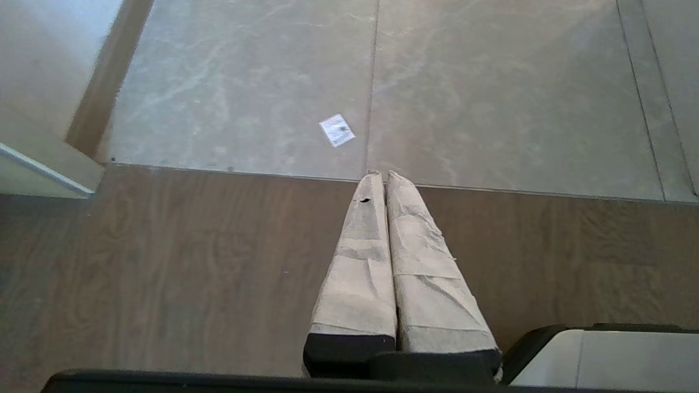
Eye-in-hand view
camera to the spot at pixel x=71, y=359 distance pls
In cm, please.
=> 63.8 centimetres
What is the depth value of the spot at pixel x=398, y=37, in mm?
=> 880 millimetres
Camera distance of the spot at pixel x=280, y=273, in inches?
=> 26.6 inches
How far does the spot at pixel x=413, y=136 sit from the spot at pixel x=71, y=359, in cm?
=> 78.4 centimetres
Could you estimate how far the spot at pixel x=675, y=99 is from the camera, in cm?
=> 76.8 centimetres
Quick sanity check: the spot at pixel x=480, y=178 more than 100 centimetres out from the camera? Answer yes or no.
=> no
